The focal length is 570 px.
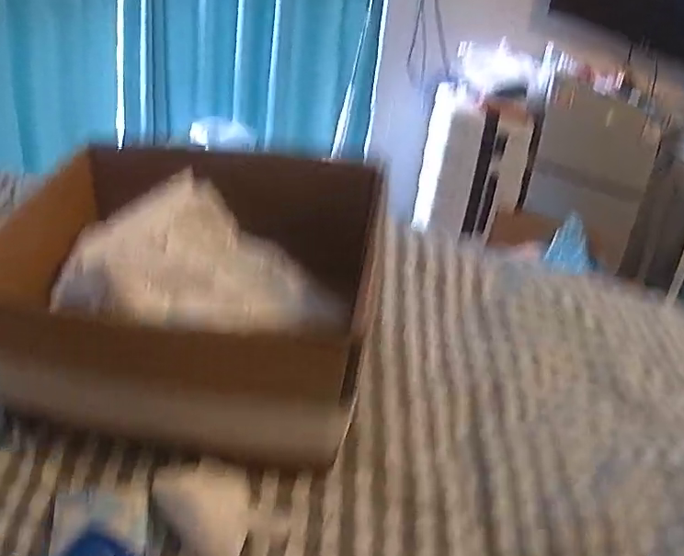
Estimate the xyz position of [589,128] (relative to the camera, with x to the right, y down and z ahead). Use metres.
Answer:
(0.758, -0.495, 1.596)

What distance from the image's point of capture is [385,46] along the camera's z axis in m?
1.946

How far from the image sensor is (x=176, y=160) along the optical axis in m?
0.393

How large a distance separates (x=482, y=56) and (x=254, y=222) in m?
1.610

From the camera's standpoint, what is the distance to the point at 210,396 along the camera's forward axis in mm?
266

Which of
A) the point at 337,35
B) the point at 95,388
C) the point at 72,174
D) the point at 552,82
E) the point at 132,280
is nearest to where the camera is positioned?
the point at 95,388

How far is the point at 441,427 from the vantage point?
361 millimetres

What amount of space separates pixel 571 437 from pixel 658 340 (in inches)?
7.64

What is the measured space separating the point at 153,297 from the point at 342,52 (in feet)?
6.377

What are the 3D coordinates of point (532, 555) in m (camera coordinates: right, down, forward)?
(0.115, 0.151, 0.285)

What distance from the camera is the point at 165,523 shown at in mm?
264

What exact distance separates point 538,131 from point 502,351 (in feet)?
4.566

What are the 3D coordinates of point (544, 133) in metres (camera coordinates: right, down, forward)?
(0.616, -0.463, 1.626)

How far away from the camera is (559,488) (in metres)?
0.321

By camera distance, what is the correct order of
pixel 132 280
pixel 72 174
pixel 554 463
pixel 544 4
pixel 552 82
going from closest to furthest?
1. pixel 132 280
2. pixel 554 463
3. pixel 72 174
4. pixel 552 82
5. pixel 544 4

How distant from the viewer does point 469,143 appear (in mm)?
1651

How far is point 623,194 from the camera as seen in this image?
1666 mm

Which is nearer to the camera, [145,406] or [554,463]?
[145,406]

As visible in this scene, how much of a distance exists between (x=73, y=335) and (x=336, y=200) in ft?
0.697

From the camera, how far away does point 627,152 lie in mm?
1604

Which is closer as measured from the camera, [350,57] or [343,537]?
[343,537]

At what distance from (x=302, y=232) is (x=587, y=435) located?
25.0 centimetres

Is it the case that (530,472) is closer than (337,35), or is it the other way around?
(530,472)
